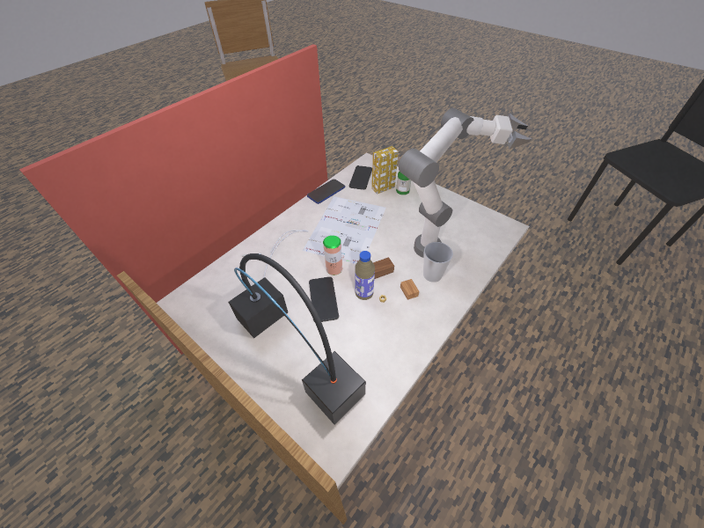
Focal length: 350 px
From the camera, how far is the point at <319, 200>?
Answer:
1.34 m
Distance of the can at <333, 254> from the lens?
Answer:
1.04 m
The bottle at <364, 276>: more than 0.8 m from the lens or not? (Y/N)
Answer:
Y
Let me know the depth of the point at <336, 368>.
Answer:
0.83 m
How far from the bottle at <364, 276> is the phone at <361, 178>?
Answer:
0.59 m
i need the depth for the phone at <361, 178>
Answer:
1.43 m
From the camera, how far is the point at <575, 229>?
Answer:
2.16 m
